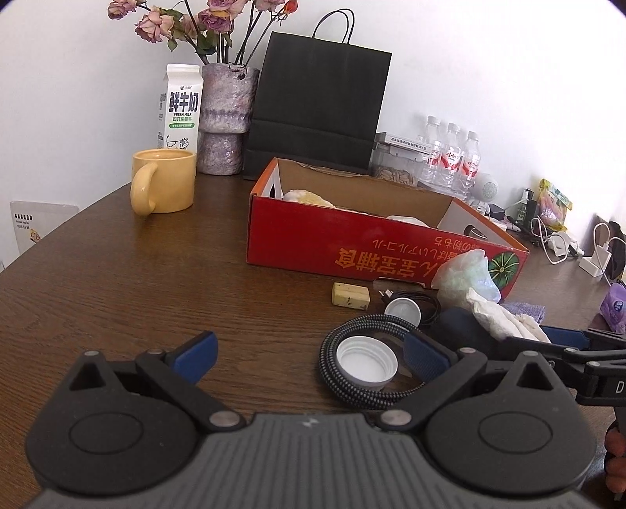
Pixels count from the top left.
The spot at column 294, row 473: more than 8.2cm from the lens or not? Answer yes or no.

no

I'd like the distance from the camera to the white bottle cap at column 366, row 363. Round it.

18cm

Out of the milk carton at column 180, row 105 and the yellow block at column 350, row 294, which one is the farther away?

the milk carton

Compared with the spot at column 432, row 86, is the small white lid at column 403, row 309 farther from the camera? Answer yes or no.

no

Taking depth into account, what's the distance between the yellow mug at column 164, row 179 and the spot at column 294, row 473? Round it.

37cm

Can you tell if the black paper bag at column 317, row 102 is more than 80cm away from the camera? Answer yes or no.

no

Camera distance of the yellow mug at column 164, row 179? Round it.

33cm

